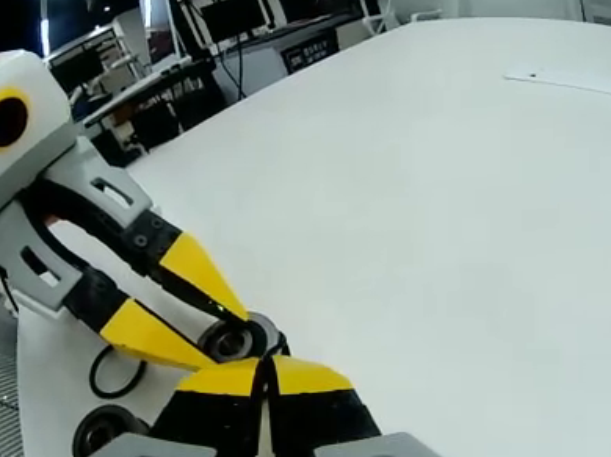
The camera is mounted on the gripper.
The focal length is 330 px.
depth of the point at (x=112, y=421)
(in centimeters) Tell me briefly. Approximately 11.4 centimeters.
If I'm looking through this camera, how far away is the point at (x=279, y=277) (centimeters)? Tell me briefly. 19.4 centimeters.
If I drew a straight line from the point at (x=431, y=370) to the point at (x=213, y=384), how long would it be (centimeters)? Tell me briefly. Looks like 8.8 centimeters.
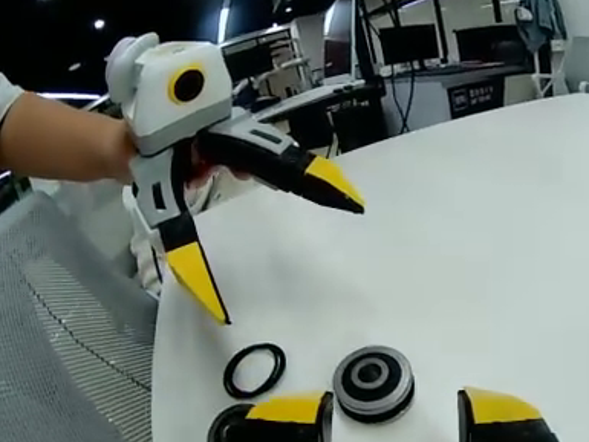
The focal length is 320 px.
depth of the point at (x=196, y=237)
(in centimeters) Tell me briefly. Approximately 18.2 centimeters.
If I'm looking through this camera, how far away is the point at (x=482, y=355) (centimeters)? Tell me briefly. 14.8 centimeters.
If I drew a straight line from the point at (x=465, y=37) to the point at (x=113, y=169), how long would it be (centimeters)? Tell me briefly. Looks like 357.8 centimeters.
